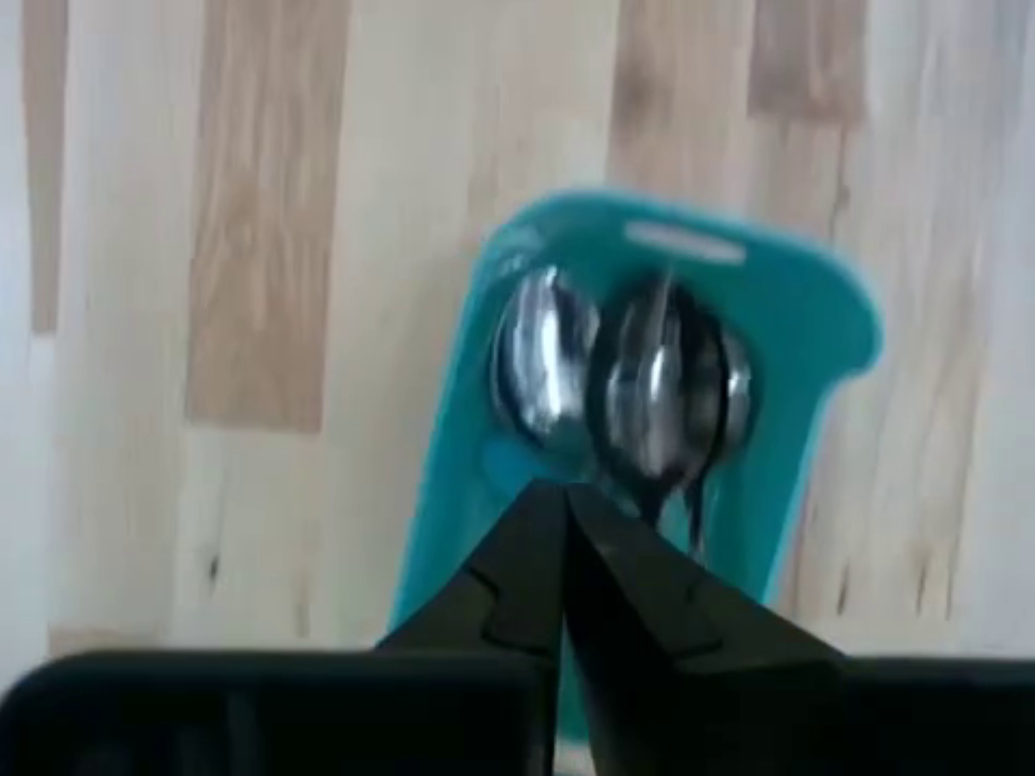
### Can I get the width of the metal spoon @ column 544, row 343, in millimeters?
Roughly 28 millimeters.

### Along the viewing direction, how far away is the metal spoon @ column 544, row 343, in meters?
0.20 meters, roughly.

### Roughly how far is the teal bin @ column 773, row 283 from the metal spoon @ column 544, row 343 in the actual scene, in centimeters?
roughly 6 centimeters

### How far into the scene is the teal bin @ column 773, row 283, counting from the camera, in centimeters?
Close to 18 centimeters.

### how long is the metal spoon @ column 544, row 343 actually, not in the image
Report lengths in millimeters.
Roughly 53 millimeters at its longest.

